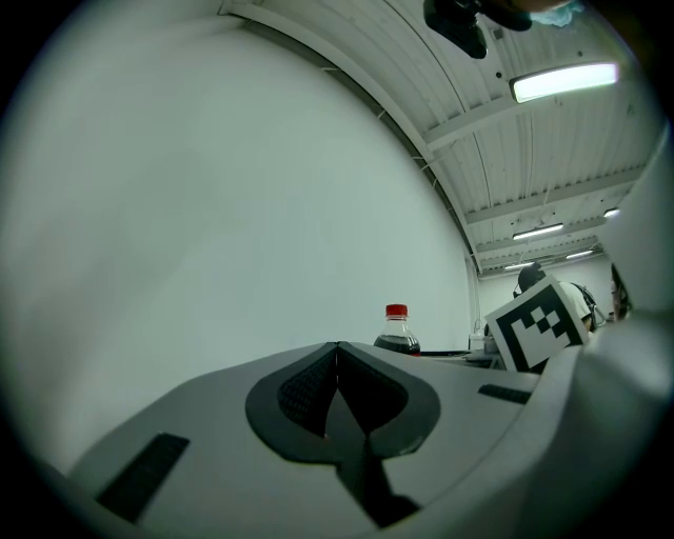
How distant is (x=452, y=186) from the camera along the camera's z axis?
6.002ft

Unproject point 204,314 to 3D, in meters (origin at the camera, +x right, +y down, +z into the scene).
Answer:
(-0.241, 0.090, 0.241)

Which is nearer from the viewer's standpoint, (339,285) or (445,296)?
(339,285)

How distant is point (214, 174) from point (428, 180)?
7.003 feet

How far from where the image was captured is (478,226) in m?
2.617

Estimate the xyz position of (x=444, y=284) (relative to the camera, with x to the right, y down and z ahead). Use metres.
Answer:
(0.985, 0.172, 1.257)

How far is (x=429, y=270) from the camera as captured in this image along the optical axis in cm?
100.7

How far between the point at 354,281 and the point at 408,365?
1.433 feet

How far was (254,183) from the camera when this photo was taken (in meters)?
0.343

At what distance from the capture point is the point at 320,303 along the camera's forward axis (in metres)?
0.410

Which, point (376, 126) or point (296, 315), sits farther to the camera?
point (376, 126)

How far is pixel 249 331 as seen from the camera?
0.287m

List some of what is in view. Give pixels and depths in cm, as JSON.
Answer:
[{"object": "bottle", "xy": [397, 331], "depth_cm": 18.4}]

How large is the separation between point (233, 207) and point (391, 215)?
699 mm

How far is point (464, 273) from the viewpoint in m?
2.325

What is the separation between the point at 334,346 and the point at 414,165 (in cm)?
183.9

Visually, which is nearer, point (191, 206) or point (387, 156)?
point (191, 206)

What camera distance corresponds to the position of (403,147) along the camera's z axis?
51.18 inches
